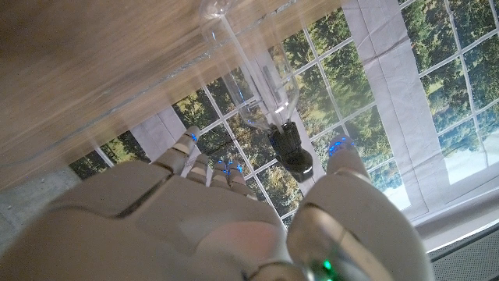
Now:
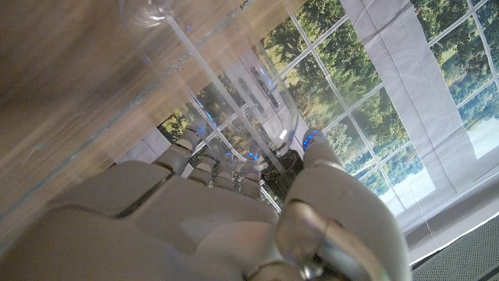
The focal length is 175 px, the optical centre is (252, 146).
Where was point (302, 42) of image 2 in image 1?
[310, 53]
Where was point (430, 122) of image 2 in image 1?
[413, 143]
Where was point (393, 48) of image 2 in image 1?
[388, 73]
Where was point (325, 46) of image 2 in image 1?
[329, 60]
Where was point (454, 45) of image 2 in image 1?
[441, 80]
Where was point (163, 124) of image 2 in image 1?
[177, 103]
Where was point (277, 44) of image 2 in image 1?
[288, 52]
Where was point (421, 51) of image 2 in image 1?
[412, 80]
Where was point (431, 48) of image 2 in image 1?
[421, 79]
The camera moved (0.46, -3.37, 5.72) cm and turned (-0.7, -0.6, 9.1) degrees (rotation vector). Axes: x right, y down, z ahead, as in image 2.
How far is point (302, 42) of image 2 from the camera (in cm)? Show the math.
Same point in image 1: (310, 53)
Lens distortion: small, but non-square pixels can throw off triangulation
Depth by eye ≈ 45.0 cm
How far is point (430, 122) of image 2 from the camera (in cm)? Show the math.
Same point in image 1: (413, 143)
Lens distortion: small
Corrected for the turn = (413, 143) rotated by (0.7, 0.6, -9.1) degrees = (414, 115)
Shift in x = 414 − 430 = -16 px
Pixels from centre = 414 − 252 = 162 px
Depth = (focal length × move right − pixels from centre × move ahead) / shift = (175 × 0.46 − 162 × 5.72) / (-16) = (80.5 − 926.64) / (-16) = -846.14 / (-16) = 52.9 cm
